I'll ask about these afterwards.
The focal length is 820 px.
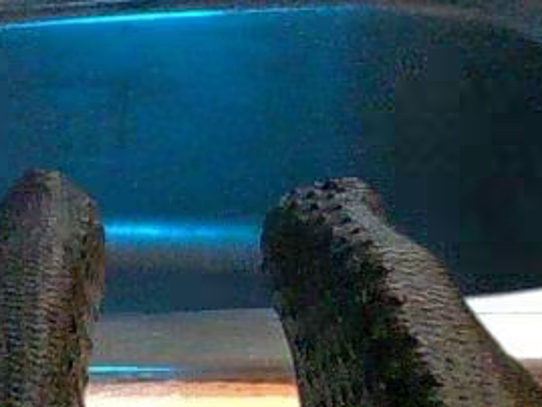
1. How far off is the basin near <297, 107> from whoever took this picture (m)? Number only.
0.517
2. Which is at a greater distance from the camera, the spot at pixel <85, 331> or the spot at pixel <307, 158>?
spot at pixel <307, 158>
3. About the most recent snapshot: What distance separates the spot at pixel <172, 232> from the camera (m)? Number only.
0.548
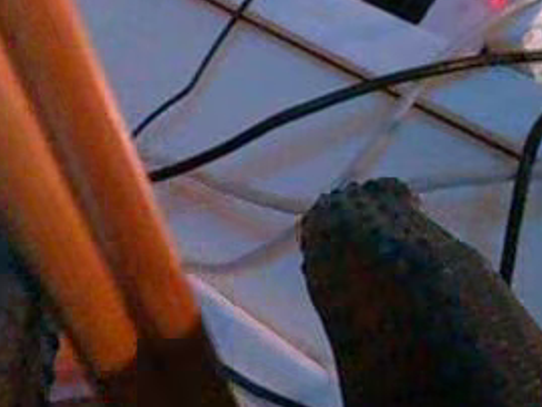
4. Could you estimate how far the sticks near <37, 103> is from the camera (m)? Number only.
0.068
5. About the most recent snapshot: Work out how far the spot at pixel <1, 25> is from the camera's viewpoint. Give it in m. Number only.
0.065
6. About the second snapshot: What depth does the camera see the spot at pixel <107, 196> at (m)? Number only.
0.073
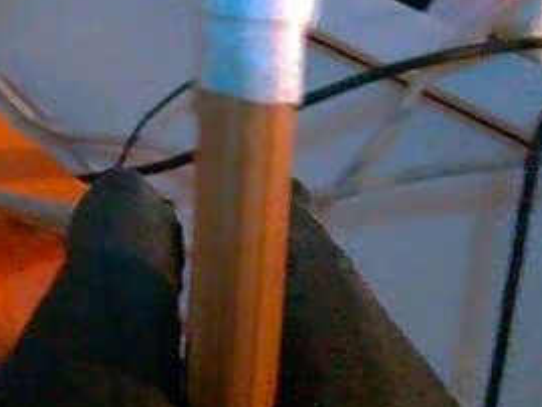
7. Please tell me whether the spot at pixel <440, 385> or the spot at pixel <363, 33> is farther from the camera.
spot at pixel <363, 33>
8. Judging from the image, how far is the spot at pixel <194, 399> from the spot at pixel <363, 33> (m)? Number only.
0.430
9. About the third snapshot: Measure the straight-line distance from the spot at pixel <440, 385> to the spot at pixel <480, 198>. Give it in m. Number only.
0.406
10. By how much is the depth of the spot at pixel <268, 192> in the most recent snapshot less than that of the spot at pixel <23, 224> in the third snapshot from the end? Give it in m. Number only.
0.026
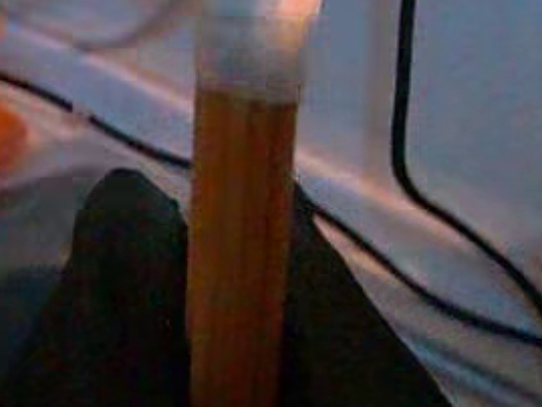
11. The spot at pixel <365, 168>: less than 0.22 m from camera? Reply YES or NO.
NO.
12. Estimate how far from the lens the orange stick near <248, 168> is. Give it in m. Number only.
0.060
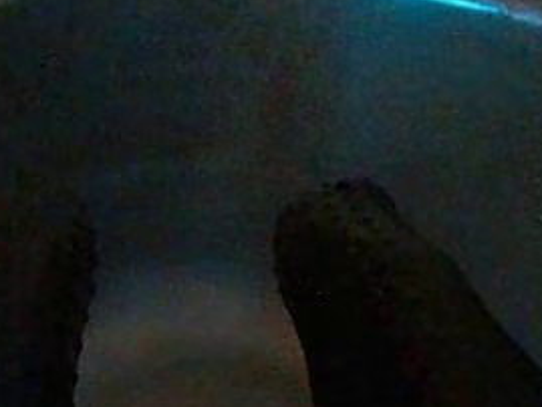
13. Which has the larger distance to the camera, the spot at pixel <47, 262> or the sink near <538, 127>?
sink near <538, 127>
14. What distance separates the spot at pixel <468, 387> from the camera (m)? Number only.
0.070
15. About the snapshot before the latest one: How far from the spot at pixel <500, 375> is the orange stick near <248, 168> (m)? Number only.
0.332
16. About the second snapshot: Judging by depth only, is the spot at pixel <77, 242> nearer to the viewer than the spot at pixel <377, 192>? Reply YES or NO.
YES.
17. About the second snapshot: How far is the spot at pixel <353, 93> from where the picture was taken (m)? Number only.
0.420
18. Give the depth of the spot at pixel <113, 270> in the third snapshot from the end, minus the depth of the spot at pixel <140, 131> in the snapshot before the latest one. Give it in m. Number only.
-0.373
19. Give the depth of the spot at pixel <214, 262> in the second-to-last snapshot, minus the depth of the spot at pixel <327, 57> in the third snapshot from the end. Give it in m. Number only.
-0.433
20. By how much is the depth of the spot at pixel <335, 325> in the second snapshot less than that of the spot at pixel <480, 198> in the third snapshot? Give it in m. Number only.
0.365
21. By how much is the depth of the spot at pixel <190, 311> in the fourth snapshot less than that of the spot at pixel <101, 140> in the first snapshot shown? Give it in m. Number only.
0.466
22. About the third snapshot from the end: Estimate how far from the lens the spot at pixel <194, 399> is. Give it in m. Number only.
0.064
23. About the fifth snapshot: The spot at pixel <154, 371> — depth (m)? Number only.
0.333
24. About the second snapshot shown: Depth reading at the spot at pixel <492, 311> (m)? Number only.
0.078
